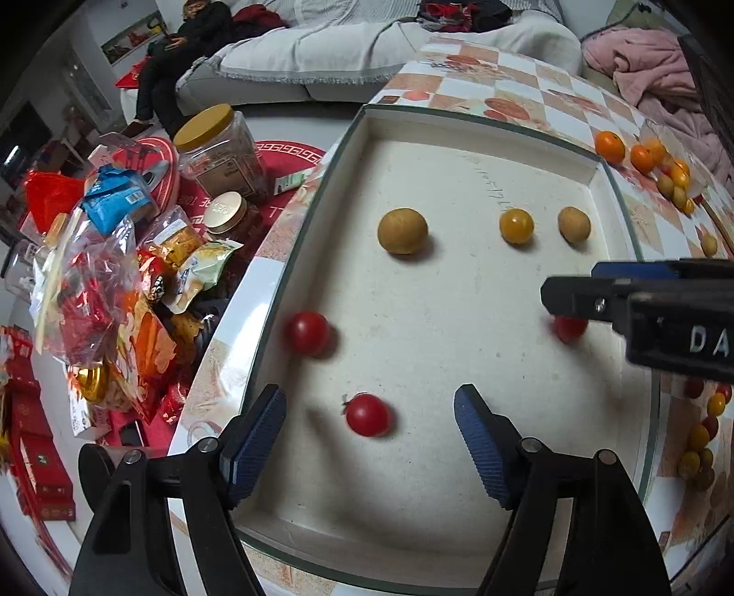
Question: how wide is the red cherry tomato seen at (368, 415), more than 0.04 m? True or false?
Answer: False.

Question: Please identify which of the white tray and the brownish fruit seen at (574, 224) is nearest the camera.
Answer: white tray

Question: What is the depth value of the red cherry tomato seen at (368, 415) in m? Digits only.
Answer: 0.116

